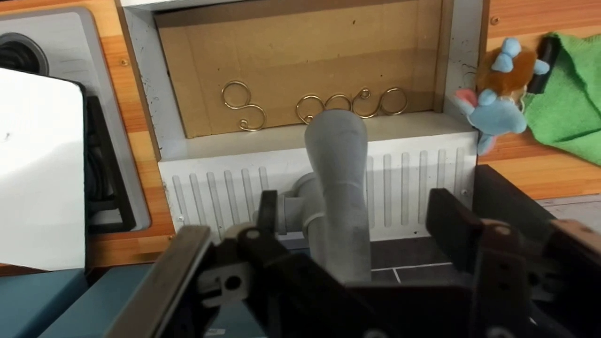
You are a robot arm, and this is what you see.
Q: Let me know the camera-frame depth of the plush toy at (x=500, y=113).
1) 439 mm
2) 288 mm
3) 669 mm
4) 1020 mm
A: 2) 288 mm
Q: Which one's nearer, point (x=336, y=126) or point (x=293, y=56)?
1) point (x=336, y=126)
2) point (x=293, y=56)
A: 1) point (x=336, y=126)
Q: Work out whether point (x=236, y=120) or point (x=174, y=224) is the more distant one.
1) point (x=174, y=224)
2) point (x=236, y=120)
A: 2) point (x=236, y=120)
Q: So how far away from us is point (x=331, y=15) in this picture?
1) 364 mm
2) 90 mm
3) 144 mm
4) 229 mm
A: 1) 364 mm
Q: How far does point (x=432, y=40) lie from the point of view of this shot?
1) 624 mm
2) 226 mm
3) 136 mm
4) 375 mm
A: 4) 375 mm
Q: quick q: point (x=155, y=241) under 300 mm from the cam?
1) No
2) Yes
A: 1) No
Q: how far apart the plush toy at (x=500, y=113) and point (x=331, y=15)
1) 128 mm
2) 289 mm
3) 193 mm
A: 3) 193 mm
